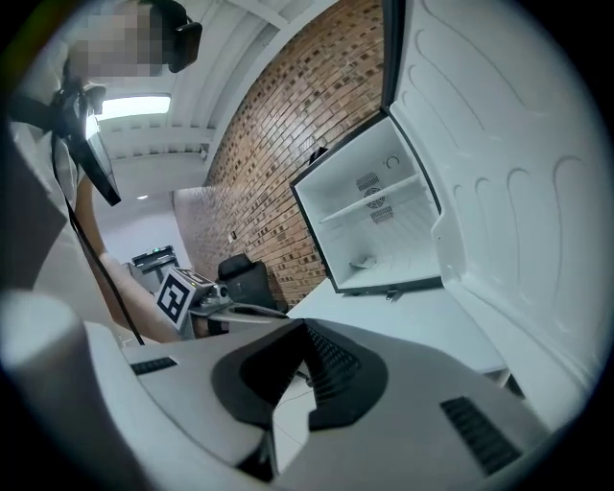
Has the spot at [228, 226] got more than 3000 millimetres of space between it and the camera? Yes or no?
no
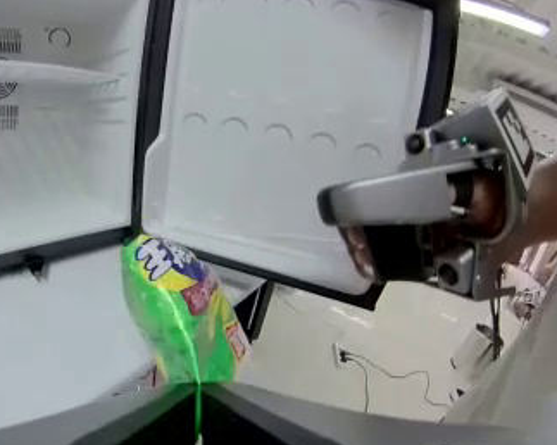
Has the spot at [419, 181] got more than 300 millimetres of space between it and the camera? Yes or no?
no
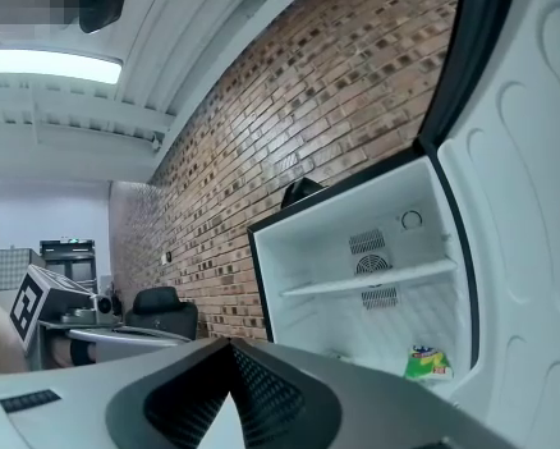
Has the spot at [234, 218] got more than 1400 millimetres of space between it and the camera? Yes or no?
no
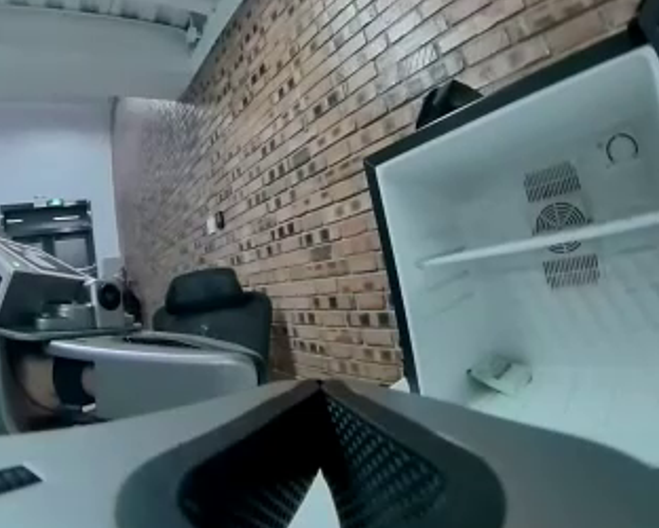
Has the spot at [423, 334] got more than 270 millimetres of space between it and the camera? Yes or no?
yes
